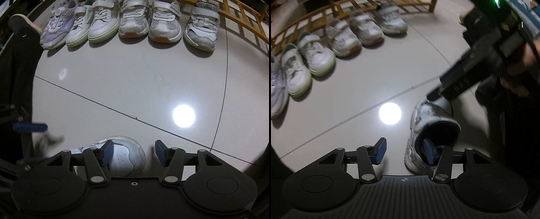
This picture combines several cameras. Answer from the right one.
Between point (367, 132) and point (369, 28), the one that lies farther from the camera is point (369, 28).
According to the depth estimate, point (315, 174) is 5.3 cm from the camera.
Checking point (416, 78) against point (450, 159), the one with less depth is point (450, 159).
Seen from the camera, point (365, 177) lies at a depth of 6.1 cm.
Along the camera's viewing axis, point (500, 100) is 25.2 cm out.
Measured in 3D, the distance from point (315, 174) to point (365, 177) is 3.1 cm.
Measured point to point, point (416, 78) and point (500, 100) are 22.6 cm apart.
